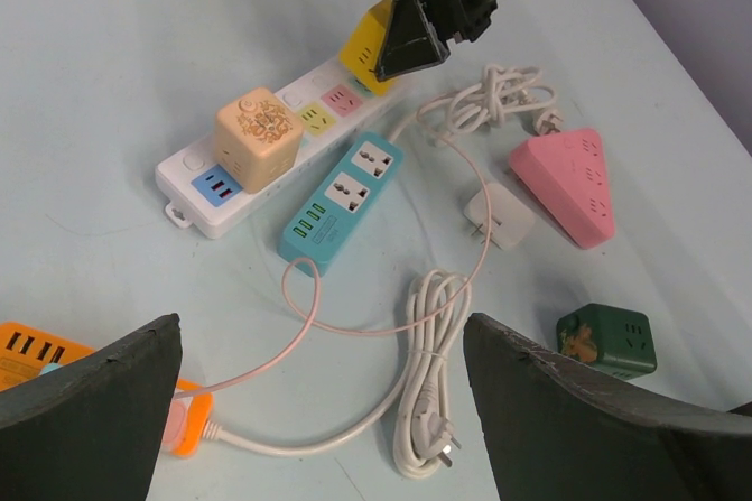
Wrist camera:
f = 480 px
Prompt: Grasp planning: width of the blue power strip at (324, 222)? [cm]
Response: 4.8cm.

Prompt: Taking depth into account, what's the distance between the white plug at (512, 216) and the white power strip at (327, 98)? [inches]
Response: 8.9in.

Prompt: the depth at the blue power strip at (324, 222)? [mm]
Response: 428mm.

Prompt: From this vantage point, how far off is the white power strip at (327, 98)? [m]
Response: 0.494m.

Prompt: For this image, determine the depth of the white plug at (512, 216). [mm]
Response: 499mm.

